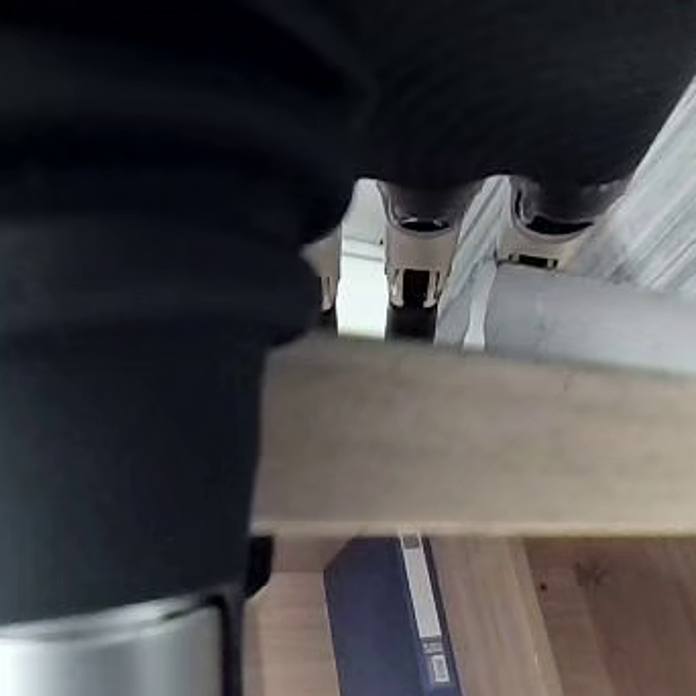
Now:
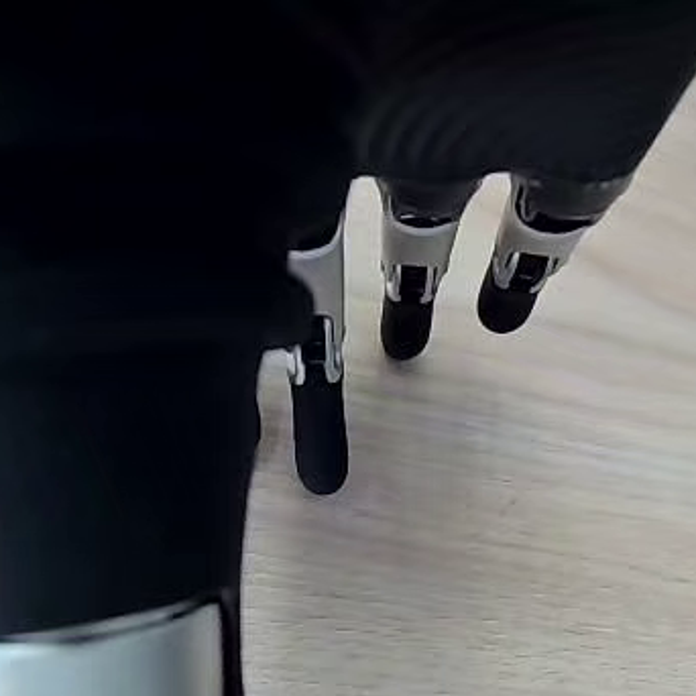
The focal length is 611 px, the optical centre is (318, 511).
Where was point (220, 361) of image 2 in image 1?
on the gripper
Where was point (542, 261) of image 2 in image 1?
on the gripper
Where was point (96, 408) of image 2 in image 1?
on the gripper
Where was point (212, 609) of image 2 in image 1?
on the gripper
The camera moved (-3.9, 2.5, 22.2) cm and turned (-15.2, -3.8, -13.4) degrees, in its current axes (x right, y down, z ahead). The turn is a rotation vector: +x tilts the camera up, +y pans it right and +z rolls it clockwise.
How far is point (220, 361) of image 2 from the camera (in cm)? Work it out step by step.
Match in image 1: it moves with the camera, so can't triangulate
Depth by eye: about 5.3 cm
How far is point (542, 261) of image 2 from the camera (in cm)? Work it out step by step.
Match in image 1: it moves with the camera, so can't triangulate
Depth by eye: about 14.1 cm
